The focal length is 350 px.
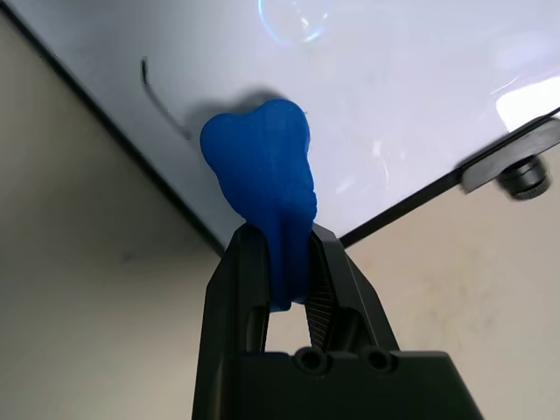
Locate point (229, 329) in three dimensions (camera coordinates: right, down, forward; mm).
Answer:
(-10, 26, 76)

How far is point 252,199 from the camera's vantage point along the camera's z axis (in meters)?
0.109

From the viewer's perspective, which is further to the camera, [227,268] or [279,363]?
[227,268]

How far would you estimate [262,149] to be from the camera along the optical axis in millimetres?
111

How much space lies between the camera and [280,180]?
11.0cm

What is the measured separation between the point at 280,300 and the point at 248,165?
1.74 inches

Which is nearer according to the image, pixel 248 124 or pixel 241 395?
pixel 241 395

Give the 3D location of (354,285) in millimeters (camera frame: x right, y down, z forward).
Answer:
(21, 20, 90)

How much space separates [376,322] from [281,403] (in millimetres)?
35

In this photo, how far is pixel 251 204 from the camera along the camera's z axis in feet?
0.358

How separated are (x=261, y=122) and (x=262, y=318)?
61 millimetres

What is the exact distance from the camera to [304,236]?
110mm

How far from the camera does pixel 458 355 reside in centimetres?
17.6

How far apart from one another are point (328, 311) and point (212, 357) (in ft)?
0.106

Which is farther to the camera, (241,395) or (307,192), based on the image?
(307,192)

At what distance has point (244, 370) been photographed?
62mm

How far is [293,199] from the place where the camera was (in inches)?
4.38

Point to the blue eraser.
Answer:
[262,166]
